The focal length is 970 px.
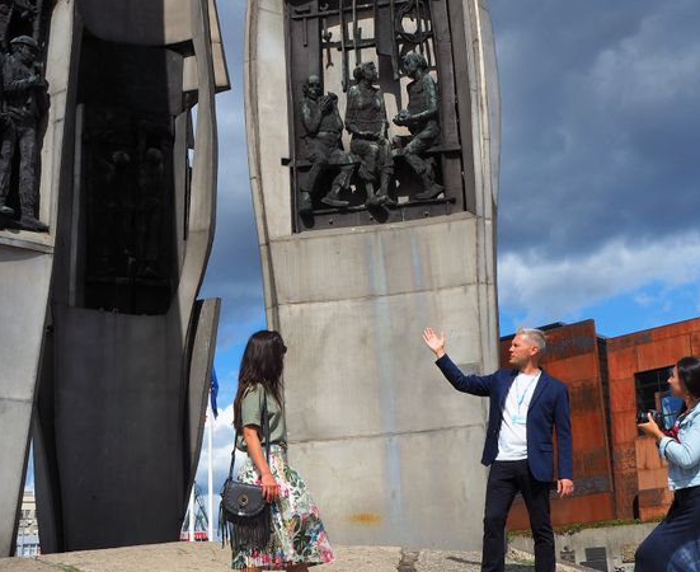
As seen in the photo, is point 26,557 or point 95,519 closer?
point 26,557

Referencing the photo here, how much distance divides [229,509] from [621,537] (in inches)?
1335

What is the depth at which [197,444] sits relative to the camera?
39.1 feet

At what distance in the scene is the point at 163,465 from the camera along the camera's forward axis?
1182cm

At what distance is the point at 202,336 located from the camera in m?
12.0

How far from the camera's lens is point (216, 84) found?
12.9m

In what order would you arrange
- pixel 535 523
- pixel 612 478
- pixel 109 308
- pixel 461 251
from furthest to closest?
pixel 612 478, pixel 109 308, pixel 461 251, pixel 535 523

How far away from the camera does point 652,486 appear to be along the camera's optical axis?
128ft

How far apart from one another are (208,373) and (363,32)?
4.46 m

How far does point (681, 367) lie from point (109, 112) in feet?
30.8

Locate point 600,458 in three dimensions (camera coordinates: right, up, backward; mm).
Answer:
(10909, -7497, -41837)

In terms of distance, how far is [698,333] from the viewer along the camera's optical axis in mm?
39886

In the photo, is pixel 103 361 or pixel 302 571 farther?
pixel 103 361

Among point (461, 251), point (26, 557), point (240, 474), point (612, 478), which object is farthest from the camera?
point (612, 478)

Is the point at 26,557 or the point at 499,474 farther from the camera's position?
the point at 26,557

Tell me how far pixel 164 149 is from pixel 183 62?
49.5 inches

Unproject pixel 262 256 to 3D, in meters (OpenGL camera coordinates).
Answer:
(-0.93, 0.31, -10.37)

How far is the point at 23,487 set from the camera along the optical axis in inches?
348

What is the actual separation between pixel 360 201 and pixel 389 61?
174cm

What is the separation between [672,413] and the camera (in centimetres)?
508

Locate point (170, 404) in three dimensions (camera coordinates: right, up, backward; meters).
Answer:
(-2.20, -1.46, -11.94)

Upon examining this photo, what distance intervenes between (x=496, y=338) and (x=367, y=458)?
1.75 m

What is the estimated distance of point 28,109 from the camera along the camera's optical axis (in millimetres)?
9458
